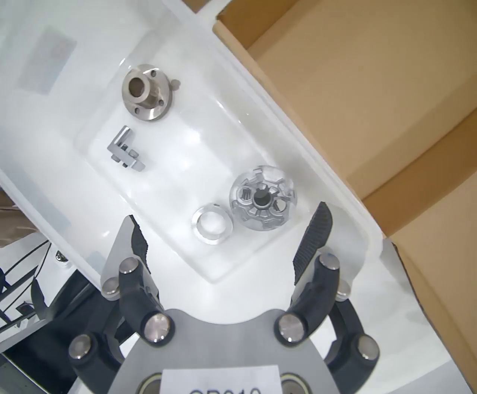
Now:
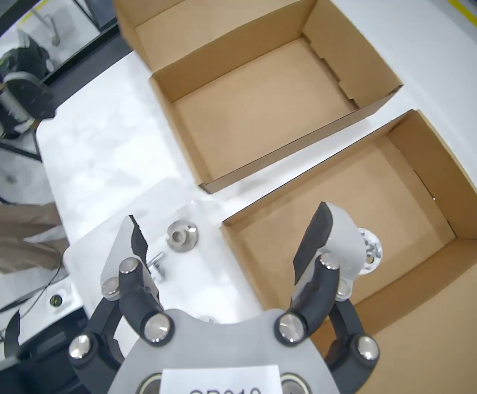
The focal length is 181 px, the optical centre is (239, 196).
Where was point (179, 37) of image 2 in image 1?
out of view
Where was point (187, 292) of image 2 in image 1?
[190, 189]
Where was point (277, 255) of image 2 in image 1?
[309, 104]
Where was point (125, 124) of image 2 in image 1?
out of view
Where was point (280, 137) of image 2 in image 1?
out of view
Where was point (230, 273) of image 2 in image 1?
[244, 148]
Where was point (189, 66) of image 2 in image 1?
out of view
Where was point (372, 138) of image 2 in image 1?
out of view
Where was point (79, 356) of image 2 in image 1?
on the gripper
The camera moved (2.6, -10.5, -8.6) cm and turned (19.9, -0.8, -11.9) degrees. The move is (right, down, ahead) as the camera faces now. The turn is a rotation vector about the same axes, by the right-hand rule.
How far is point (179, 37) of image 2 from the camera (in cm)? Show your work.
Same point in image 1: out of view, so can't triangulate
Depth ≈ 29.2 cm
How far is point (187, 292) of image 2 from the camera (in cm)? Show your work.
Same point in image 1: (190, 189)
Lens distortion: small
With the camera's turn undone = (190, 189) rotated by (-19.9, 0.8, 11.9) degrees = (187, 243)
Parallax in y = 243 − 292 = -49 px
Pixels from centre = 243 − 196 = 47 px
Depth = (focal length × move down − pixels from centre × move ahead) / parallax = (181 × (-10.5) − 47 × (-8.6)) / (-49) = (-1900.5 − (-404.2)) / (-49) = -1496.3 / (-49) = 30.5 cm
